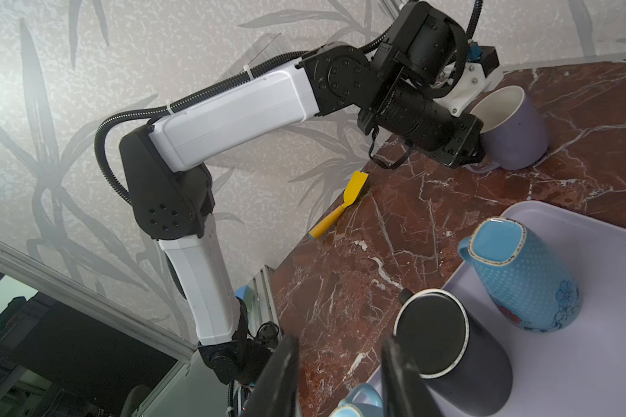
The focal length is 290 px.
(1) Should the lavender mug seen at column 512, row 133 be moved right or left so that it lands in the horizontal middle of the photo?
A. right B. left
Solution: B
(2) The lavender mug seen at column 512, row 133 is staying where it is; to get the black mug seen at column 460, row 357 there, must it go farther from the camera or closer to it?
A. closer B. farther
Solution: B
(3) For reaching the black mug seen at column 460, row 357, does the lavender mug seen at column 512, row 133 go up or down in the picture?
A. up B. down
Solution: B
